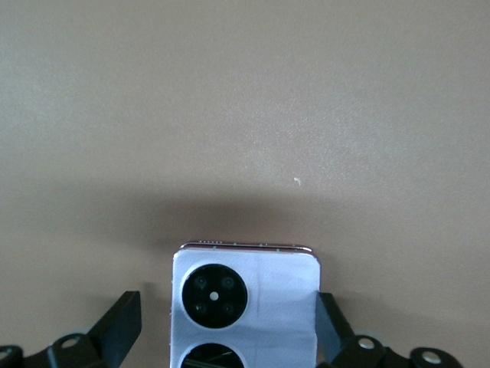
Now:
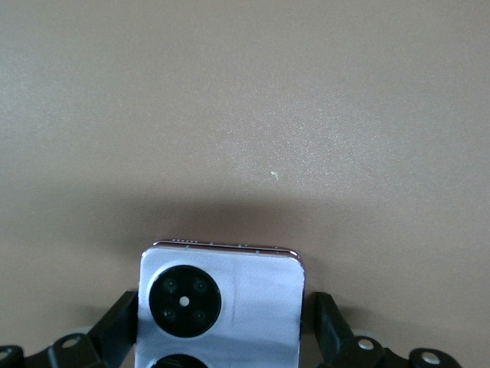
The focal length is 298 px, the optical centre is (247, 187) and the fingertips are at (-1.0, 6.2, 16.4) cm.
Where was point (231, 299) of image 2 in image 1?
[255, 293]
